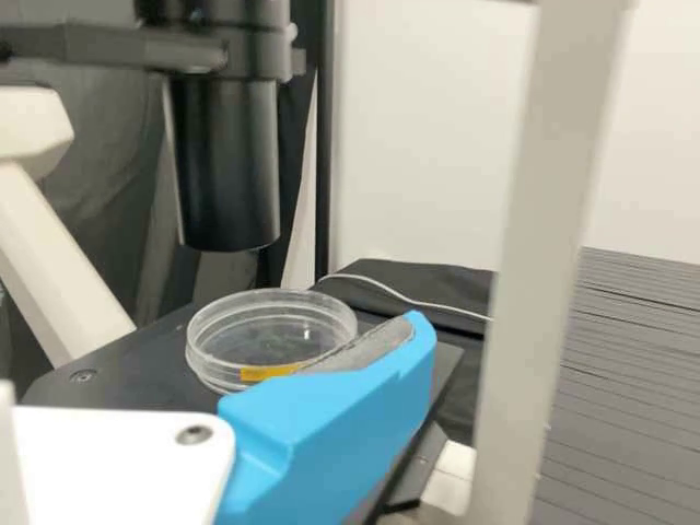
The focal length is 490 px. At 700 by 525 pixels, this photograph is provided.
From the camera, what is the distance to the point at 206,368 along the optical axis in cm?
21.5

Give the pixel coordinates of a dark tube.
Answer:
(225, 164)

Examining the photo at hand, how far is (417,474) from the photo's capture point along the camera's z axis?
19.6 cm

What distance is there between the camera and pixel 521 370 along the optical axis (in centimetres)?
15.0

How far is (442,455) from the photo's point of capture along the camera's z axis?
206mm

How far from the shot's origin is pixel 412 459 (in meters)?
0.204

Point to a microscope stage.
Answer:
[120, 378]

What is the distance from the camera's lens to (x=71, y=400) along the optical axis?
0.219 meters

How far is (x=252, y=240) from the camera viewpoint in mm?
198
